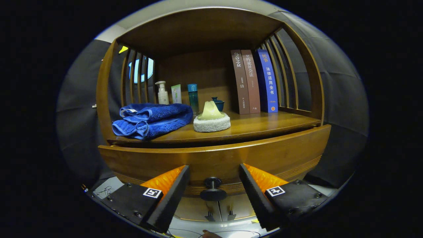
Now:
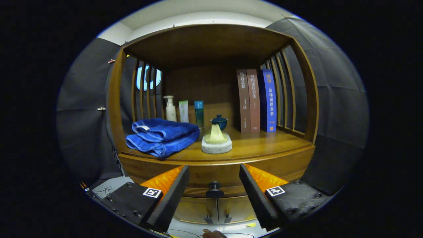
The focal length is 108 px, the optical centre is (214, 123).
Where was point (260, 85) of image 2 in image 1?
[256, 65]
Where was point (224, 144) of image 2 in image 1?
[220, 119]
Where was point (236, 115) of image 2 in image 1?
[233, 98]
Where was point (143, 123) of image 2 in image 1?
[132, 107]
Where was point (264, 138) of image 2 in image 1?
[265, 117]
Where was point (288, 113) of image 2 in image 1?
[289, 92]
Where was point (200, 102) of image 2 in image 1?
[194, 85]
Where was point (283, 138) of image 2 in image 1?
[286, 116]
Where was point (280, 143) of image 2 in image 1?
[284, 121]
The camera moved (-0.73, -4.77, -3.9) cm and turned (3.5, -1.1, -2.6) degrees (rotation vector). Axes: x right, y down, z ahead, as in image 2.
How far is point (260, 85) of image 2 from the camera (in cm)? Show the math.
Match in image 1: (256, 65)
Lens distortion: too large to triangulate
Depth by eye ≈ 36.2 cm
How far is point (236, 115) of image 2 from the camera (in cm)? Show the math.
Match in image 1: (233, 98)
Lens distortion: small
With the camera's turn undone = (233, 98) rotated by (-3.5, 1.1, 2.6) degrees = (236, 106)
Parallax in y = 106 − 115 = -9 px, too small to triangulate
Depth by eye ≈ 54.0 cm
